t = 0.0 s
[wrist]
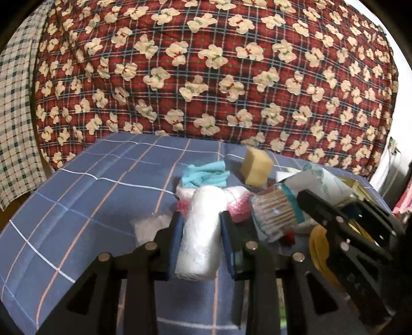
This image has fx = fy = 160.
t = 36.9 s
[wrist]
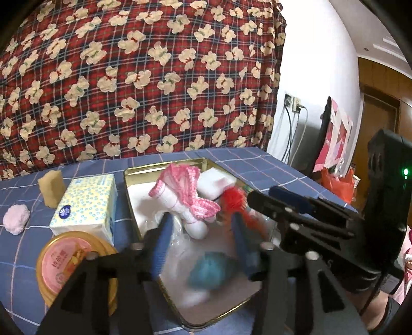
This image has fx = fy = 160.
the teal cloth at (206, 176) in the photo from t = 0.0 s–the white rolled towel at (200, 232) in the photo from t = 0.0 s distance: 13.4 centimetres.
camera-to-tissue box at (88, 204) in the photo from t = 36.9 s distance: 17.5 centimetres.
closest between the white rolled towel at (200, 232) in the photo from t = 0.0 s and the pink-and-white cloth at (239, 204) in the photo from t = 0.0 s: The white rolled towel.
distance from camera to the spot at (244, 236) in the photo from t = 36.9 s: 8.7 centimetres.
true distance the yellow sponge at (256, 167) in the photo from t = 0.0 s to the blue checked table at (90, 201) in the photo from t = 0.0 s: 29.0 centimetres.
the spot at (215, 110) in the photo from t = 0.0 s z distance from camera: 41.2 centimetres.
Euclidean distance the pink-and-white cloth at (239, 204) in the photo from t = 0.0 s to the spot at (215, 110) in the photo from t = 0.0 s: 31.0 centimetres.
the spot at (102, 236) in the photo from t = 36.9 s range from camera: 16.1 centimetres.
